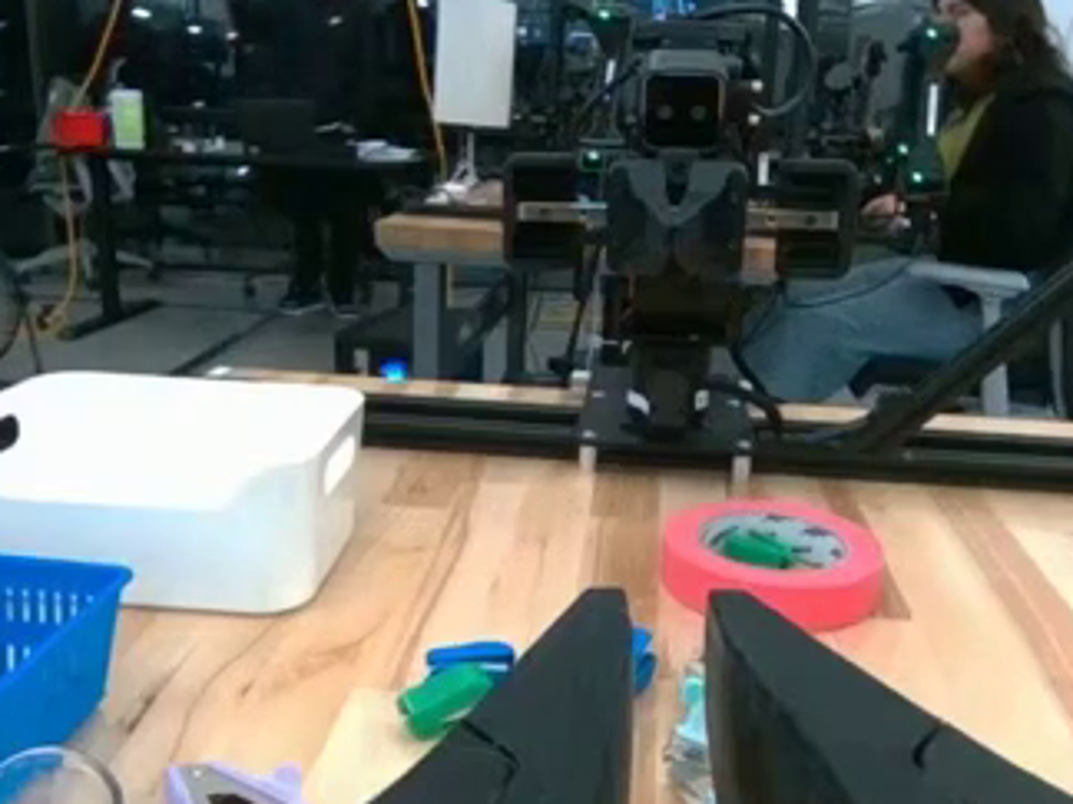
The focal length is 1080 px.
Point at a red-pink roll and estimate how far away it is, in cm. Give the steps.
Position in the image: (826, 597)
Endpoints: (665, 542), (883, 580)
Span in pixels = sqrt((883 - 665)**2 + (580 - 542)**2) = 221 px
Real span ~ 11.4 cm
Distance = focal length * real span / span in pixels = 1080 * 11.4 / 221 = 55.7 cm
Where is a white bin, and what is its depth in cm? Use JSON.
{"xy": [77, 464], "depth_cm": 62.3}
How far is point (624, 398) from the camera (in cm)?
81.7
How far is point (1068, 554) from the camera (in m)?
0.647
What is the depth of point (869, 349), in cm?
232.0
